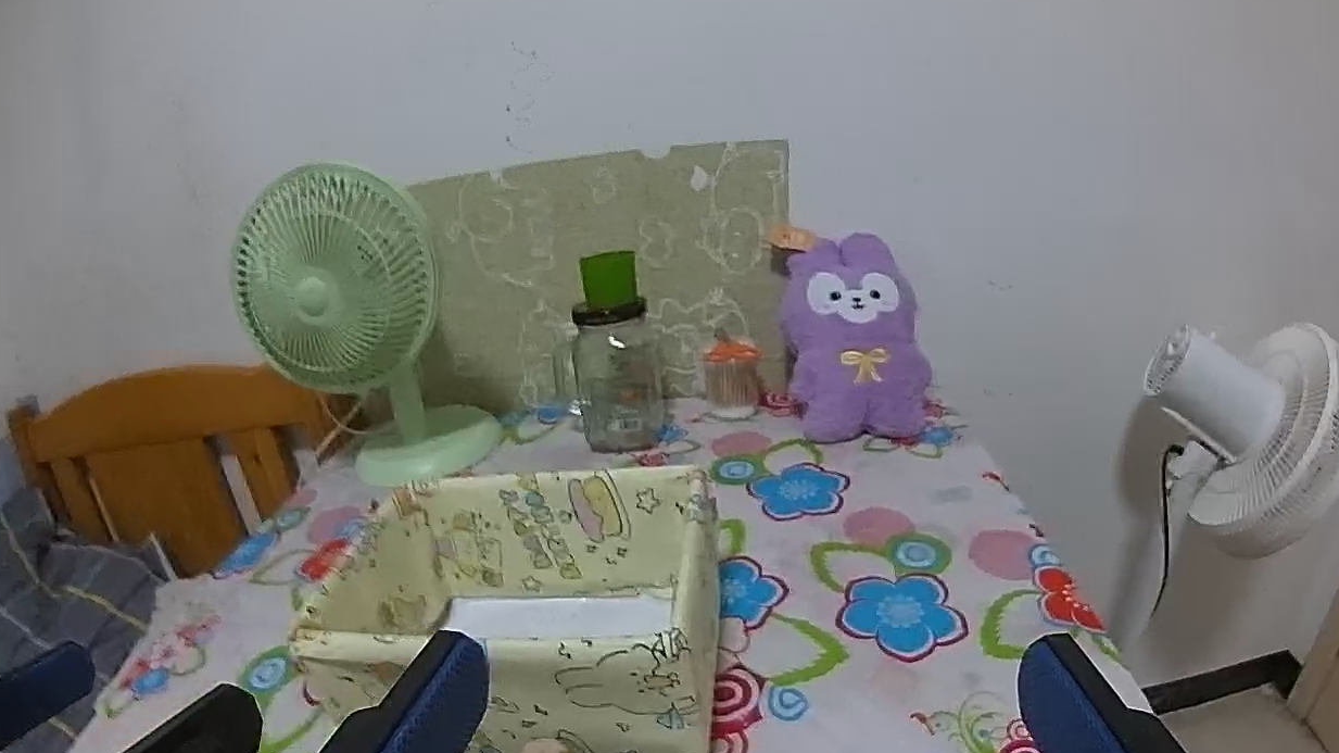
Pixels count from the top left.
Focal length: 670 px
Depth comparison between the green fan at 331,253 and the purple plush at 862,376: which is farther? The purple plush.
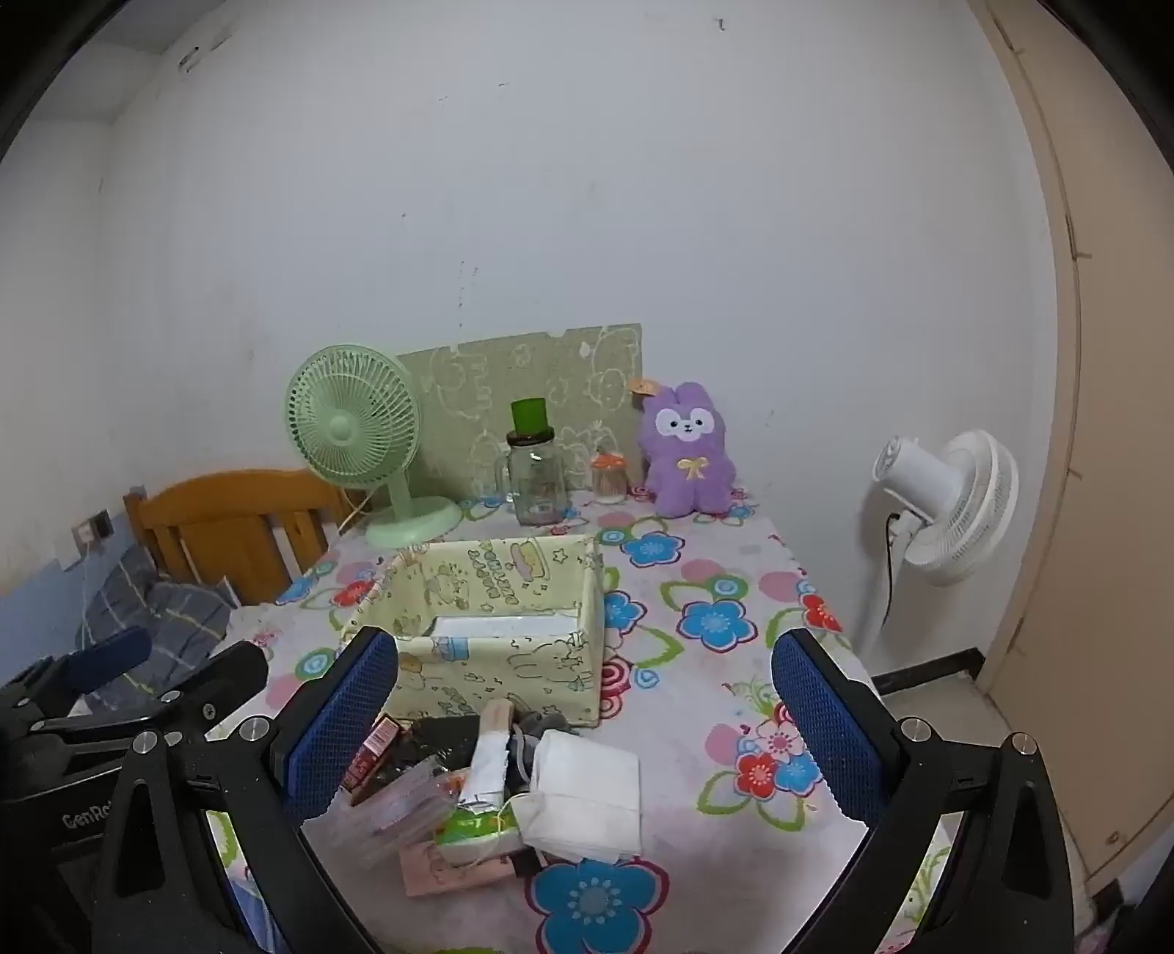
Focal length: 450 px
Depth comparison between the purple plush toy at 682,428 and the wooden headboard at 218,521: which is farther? The wooden headboard.
